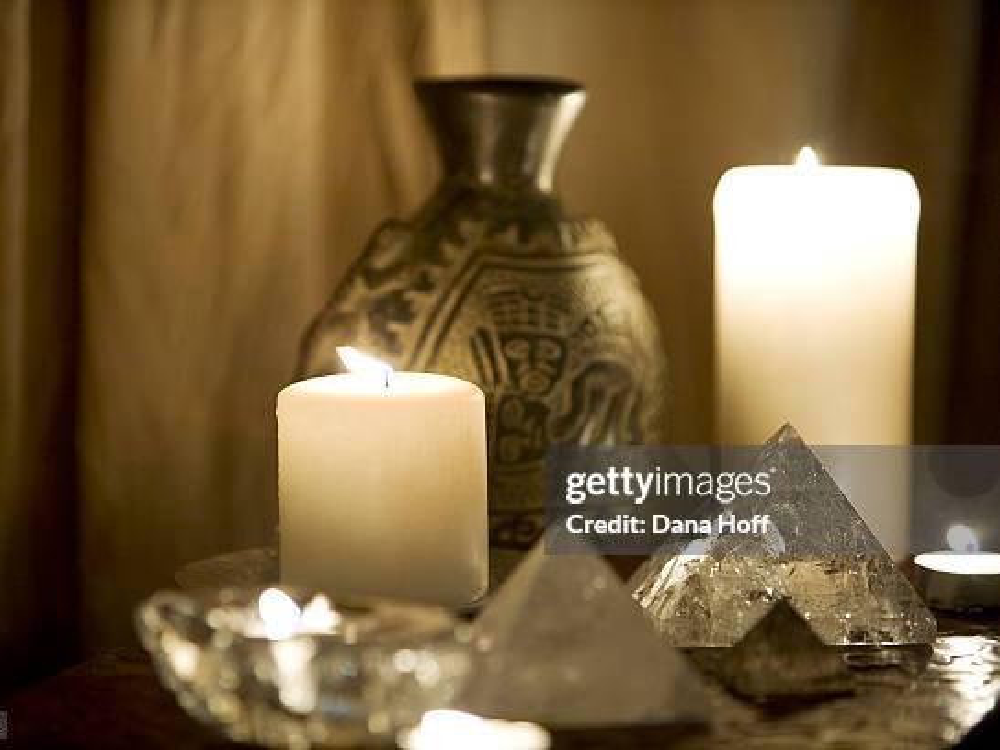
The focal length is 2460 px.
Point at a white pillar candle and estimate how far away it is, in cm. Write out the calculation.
Position in the image: (820, 318)
Opposite edges: (802, 153), (890, 550)
Apparent size = sqrt((890 - 802)**2 + (550 - 153)**2) = 407 px
Physical size ~ 15.7 cm
Distance = focal length * physical size / apparent size = 2460 * 15.7 / 407 = 94.9 cm
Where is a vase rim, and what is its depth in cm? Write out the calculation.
Position in the image: (502, 85)
Opposite edges: (414, 81), (583, 87)
Apparent size = sqrt((583 - 414)**2 + (87 - 81)**2) = 169 px
Physical size ~ 6.4 cm
Distance = focal length * physical size / apparent size = 2460 * 6.4 / 169 = 93.2 cm
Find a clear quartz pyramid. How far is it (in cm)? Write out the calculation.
Position in the image: (784, 565)
Opposite edges: (633, 576), (894, 565)
Apparent size = sqrt((894 - 633)**2 + (576 - 565)**2) = 261 px
Physical size ~ 9.0 cm
Distance = focal length * physical size / apparent size = 2460 * 9.0 / 261 = 84.8 cm
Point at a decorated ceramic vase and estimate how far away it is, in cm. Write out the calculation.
Position in the image: (504, 293)
Opposite edges: (449, 79), (537, 535)
Apparent size = sqrt((537 - 449)**2 + (535 - 79)**2) = 464 px
Physical size ~ 17.6 cm
Distance = focal length * physical size / apparent size = 2460 * 17.6 / 464 = 93.3 cm
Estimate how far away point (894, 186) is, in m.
0.946
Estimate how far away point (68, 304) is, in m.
1.065
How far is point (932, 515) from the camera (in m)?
1.101
